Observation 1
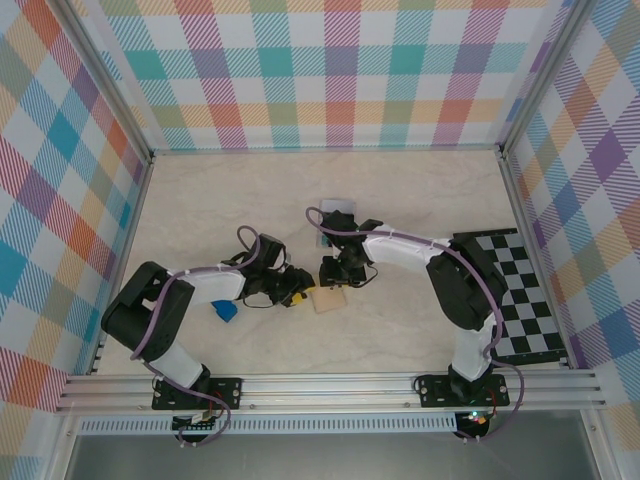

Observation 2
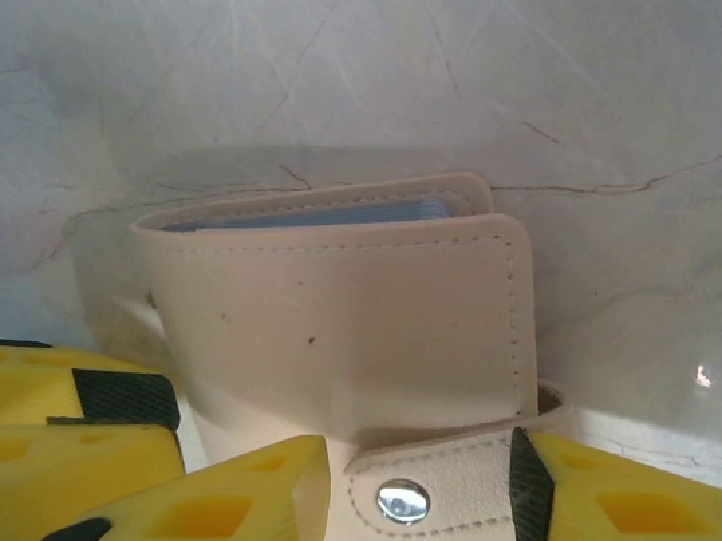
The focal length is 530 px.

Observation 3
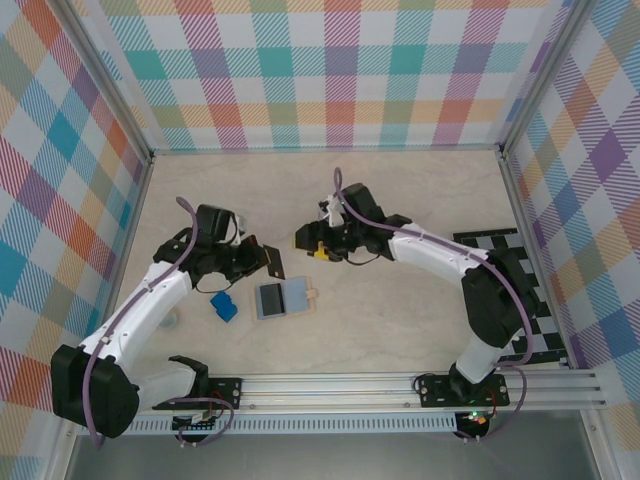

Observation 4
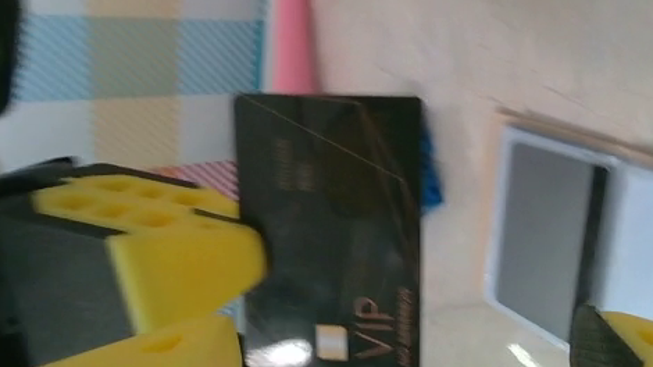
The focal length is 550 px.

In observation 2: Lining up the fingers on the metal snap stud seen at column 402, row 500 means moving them 0.3cm left and 1.1cm down.
